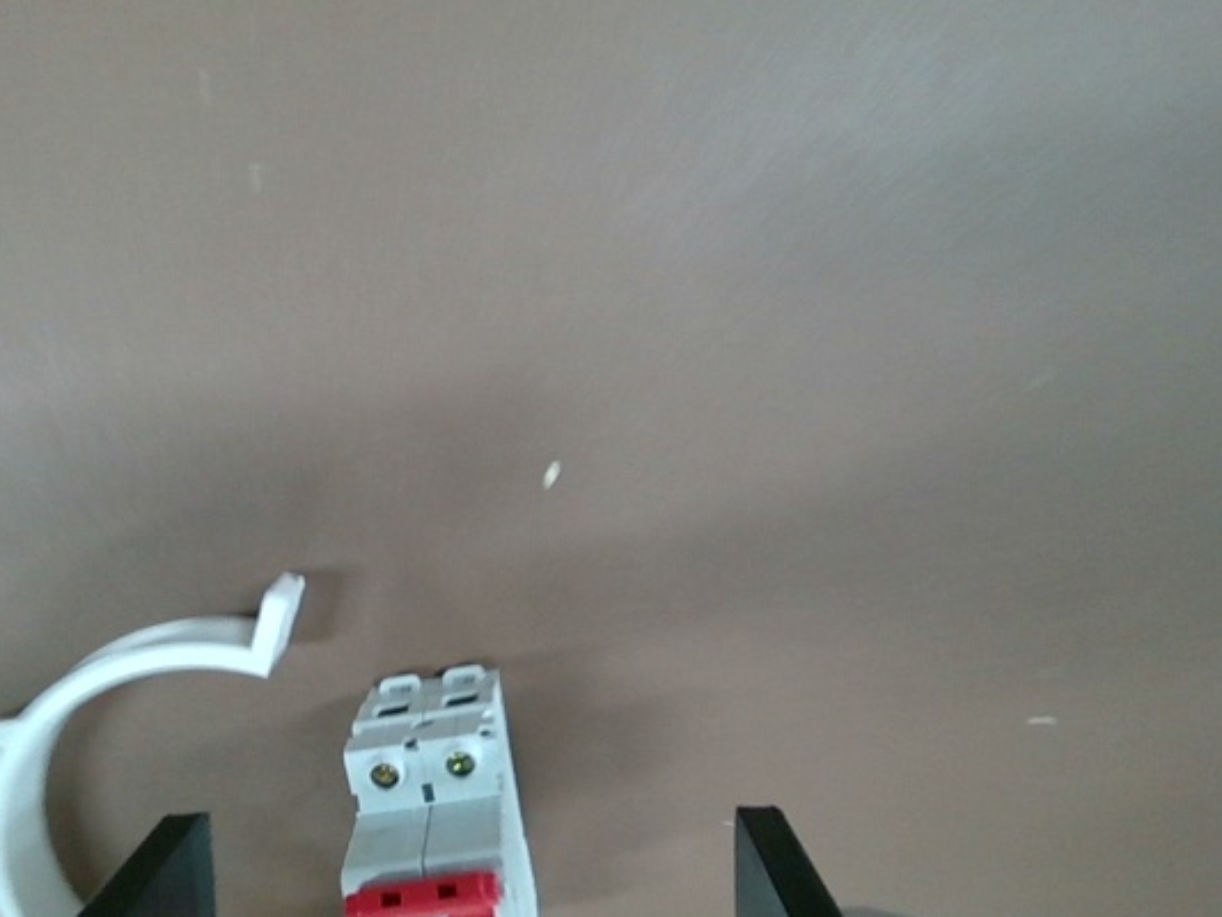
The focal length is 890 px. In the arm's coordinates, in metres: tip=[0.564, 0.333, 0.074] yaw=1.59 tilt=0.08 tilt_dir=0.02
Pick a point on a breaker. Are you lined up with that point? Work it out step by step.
Breaker: at (441, 870)
Going straight down, the gripper lands at: (485, 716)
Error right in the image ≈ -0.008 m
Error up in the image ≈ -0.021 m
Image right, in the arm's axes = (cos(yaw), sin(yaw)) = (cos(1.59), sin(1.59)) = (-0.019, 1.000)
Image up, in the arm's axes = (-sin(yaw), cos(yaw)) = (-1.000, -0.019)
Move = error right · image right + error up · image up = -0.008 · (-0.019, 1.000) + (-0.021) · (-1.000, -0.019) = (0.021, -0.008) m
Target = tip + move = (0.564, 0.333) + (0.021, -0.008) = (0.585, 0.325) m
Length of the move = √(0.021² + (-0.008)²) = 0.022 m
Lined up (within 0.02 m)? 0.022 ≥ 0.02, so no
